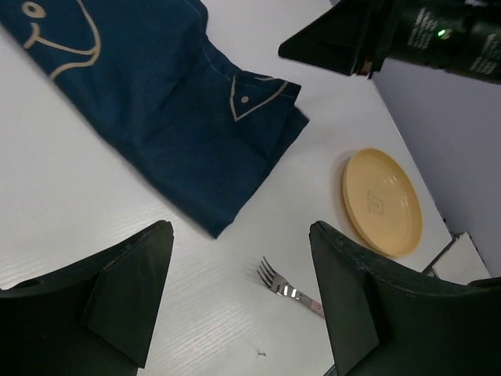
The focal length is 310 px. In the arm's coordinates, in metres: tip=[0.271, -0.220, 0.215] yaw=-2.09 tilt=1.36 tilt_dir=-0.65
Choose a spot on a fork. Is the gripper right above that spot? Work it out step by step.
Fork: pixel (275, 282)
Where the gripper would land: (144, 282)
Error right in the image ≈ 0.162 m
Error up in the image ≈ 0.012 m
Image right, in the arm's axes = (cos(yaw), sin(yaw)) = (cos(-2.09), sin(-2.09)) = (-0.496, -0.868)
Image up, in the arm's axes = (-sin(yaw), cos(yaw)) = (0.868, -0.496)
Move = error right · image right + error up · image up = 0.162 · (-0.496, -0.868) + 0.012 · (0.868, -0.496) = (-0.070, -0.147) m
Goal = tip + move = (0.271, -0.220) + (-0.070, -0.147) = (0.201, -0.367) m
Distance to move = √((-0.070)² + (-0.147)²) = 0.163 m
Lined up (within 0.02 m)? 0.163 ≥ 0.02, so no
